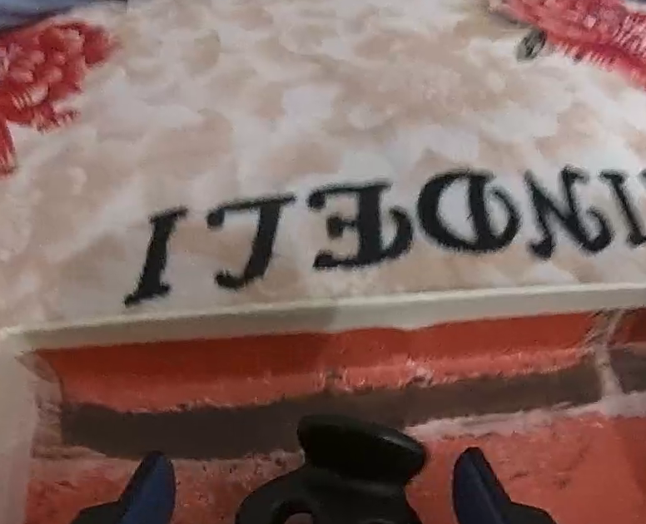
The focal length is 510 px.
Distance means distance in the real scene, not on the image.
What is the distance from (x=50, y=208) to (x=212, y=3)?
25.5 centimetres

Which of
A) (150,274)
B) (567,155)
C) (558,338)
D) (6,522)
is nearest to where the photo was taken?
(6,522)

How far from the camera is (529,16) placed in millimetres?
390

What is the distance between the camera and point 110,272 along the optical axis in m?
0.20

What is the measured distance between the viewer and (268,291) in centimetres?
19.3

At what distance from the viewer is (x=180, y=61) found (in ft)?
1.06

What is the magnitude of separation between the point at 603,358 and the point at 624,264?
0.06m

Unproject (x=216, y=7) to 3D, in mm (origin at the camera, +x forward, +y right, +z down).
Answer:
(385, -86, -215)

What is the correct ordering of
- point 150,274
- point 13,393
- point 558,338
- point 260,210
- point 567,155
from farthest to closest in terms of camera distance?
point 567,155 > point 260,210 > point 150,274 > point 558,338 > point 13,393

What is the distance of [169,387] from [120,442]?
0.03 m

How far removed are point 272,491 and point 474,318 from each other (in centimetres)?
8.4

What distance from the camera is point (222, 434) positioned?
0.15 meters

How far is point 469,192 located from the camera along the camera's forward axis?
0.22 m

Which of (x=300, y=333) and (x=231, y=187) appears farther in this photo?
(x=231, y=187)

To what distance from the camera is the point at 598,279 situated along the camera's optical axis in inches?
7.81

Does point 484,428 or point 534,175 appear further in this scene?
point 534,175

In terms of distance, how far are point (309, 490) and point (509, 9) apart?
0.43 m

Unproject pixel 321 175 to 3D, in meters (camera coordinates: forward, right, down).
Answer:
(0.235, 0.000, -0.040)

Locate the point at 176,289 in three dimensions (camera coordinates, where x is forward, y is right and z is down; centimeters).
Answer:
(19.4, -5.7, 1.0)

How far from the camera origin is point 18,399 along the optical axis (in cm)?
14.2

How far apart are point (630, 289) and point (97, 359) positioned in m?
0.18

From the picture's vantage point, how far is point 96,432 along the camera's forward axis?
0.15 metres

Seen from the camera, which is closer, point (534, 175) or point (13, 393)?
point (13, 393)
